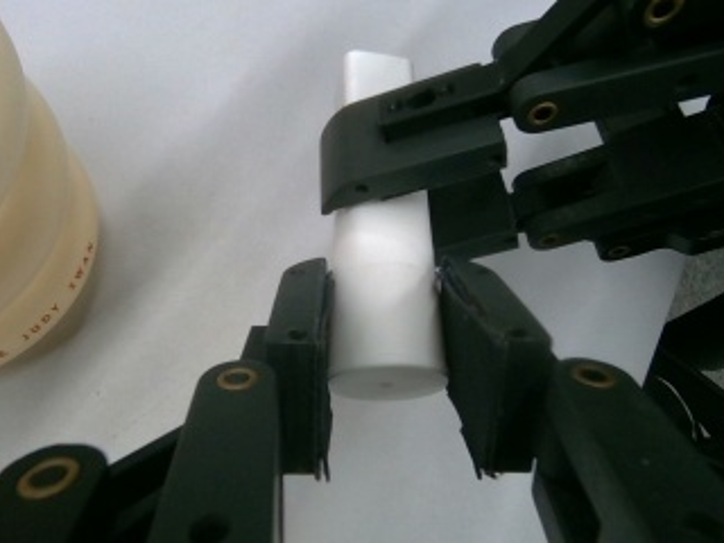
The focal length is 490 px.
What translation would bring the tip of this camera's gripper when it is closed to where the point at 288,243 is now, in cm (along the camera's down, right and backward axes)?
(-1.9, -3.3, -8.7)

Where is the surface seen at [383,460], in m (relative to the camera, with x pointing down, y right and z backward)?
(0.070, 0.008, -0.183)

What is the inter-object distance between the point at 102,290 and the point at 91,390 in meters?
0.036

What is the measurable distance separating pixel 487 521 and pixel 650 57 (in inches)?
6.36

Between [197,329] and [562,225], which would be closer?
[562,225]

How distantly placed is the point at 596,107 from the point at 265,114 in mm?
153

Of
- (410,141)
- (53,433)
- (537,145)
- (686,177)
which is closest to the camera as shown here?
(410,141)

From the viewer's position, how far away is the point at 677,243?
135mm

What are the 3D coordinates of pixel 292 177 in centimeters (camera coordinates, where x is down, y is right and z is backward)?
(-4.1, -3.0, -21.1)

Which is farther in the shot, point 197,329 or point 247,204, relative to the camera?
point 247,204

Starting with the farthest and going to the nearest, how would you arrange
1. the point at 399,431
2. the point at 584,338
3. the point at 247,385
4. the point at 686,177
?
the point at 584,338 > the point at 399,431 > the point at 686,177 > the point at 247,385

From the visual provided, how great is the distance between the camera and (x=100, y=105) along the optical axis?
200mm

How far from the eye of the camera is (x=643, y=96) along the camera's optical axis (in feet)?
0.321

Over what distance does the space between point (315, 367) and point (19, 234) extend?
101 mm

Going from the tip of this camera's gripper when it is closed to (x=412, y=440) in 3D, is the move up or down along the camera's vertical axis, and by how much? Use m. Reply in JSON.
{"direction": "down", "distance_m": 0.057}

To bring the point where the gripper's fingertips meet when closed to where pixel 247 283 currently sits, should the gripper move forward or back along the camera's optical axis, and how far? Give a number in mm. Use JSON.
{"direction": "forward", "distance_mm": 78}

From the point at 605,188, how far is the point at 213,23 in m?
0.190

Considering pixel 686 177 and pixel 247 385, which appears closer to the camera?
pixel 247 385

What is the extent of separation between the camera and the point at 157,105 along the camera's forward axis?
8.13 inches

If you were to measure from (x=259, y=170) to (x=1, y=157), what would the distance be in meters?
0.114

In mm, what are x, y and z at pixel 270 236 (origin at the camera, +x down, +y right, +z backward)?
(-14, -38, -200)

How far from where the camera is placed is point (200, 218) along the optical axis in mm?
195

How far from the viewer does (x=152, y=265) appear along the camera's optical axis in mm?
184

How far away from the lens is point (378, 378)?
0.083 m

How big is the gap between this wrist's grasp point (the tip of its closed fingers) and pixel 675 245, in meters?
0.085

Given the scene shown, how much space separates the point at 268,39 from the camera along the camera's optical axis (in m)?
0.231

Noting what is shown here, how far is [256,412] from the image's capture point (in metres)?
0.057
